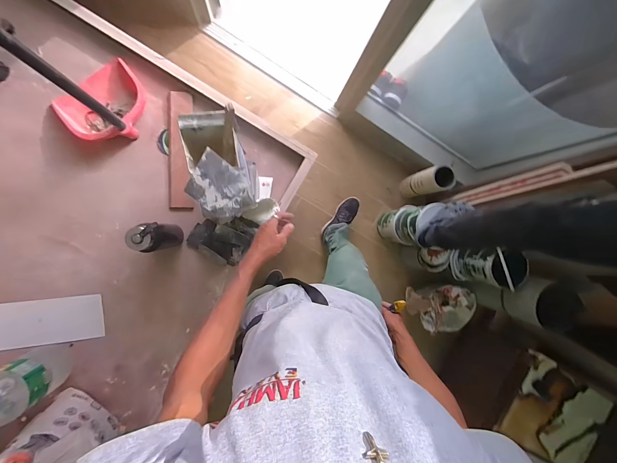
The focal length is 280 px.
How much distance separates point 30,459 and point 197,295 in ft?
1.773

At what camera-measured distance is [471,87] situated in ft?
3.752

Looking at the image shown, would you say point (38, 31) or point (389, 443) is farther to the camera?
point (38, 31)

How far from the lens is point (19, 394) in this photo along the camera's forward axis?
2.548 ft

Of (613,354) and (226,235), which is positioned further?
(613,354)

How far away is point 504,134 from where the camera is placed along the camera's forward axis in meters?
1.100

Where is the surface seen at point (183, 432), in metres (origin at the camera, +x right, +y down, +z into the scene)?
(-0.122, 0.196, 0.268)

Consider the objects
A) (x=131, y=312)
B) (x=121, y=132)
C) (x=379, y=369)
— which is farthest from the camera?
(x=131, y=312)

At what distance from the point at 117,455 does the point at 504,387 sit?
138.0 centimetres

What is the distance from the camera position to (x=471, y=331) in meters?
1.548

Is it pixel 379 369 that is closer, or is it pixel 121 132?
pixel 379 369

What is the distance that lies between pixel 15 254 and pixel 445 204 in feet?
4.787

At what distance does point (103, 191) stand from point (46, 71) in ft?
1.412

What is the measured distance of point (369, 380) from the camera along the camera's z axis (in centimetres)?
29.8

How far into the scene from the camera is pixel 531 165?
1065mm

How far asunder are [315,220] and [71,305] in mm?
1006

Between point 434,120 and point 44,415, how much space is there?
190.1cm

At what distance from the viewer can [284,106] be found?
1.382 m

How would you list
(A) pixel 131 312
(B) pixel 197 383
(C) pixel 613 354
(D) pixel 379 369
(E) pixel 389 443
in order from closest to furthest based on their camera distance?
(E) pixel 389 443 < (D) pixel 379 369 < (B) pixel 197 383 < (A) pixel 131 312 < (C) pixel 613 354

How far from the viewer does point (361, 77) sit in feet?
3.360

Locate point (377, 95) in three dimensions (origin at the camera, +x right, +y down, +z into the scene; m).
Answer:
(0.323, -0.632, 1.286)

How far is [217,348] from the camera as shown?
437 millimetres

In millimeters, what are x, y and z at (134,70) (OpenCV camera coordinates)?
(-600, -555, 955)
